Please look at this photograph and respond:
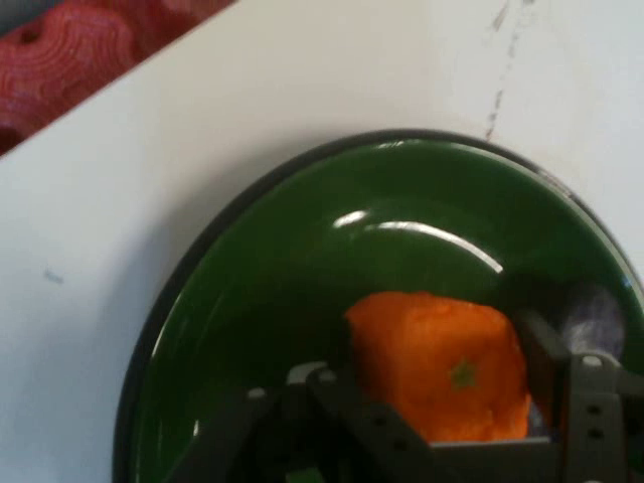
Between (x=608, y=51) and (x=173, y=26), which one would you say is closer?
(x=608, y=51)

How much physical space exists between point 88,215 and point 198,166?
44 millimetres

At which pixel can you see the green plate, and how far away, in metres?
(261,292), 0.222 metres

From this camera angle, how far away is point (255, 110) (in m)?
0.24

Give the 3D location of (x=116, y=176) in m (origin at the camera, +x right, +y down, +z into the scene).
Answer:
(-0.074, -0.023, 0.220)

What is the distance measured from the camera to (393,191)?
0.24m

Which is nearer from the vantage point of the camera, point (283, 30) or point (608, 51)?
point (283, 30)

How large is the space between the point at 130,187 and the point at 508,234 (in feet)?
0.51

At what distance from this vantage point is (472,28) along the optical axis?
0.945 ft

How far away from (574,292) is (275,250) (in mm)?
119

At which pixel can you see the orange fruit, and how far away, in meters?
[441,364], 0.159 meters

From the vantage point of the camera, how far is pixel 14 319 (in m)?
0.20

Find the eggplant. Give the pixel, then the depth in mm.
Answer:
[596, 316], 236 mm

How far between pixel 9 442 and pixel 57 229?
0.231ft

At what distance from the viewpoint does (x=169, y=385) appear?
19.5 cm

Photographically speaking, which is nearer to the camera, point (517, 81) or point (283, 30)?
point (283, 30)

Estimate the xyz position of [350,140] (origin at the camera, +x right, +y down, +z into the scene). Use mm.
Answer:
(10, -37, 222)

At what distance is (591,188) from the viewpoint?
30.1cm

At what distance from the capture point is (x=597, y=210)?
300 mm

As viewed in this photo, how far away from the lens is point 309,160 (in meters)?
0.21
